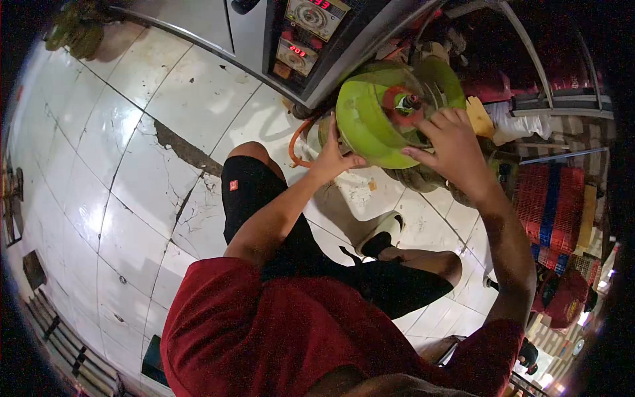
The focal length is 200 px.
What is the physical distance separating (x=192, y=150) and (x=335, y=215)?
0.642 metres

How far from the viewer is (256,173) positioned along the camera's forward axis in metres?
0.477

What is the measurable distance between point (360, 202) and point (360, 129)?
0.525 metres

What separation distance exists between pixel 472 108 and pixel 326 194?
954 millimetres

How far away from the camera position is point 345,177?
0.835 metres

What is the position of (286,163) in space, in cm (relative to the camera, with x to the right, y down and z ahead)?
(-9.6, -11.2, 76.1)

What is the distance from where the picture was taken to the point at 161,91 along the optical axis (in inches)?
23.75

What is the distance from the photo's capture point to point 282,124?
0.741 meters

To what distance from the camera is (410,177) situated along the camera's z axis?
75.3 centimetres

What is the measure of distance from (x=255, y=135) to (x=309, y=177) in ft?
1.249

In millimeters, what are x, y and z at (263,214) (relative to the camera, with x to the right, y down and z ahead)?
(-96, 41, 397)

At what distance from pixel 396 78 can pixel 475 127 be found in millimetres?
922

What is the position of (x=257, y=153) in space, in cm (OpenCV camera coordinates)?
(-13.4, -10.0, 48.4)

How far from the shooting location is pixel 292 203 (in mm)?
434

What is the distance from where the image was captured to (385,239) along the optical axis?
2.790ft

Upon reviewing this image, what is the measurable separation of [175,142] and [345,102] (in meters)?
0.673

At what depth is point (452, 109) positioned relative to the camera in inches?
10.09

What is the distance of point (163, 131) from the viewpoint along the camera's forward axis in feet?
2.085
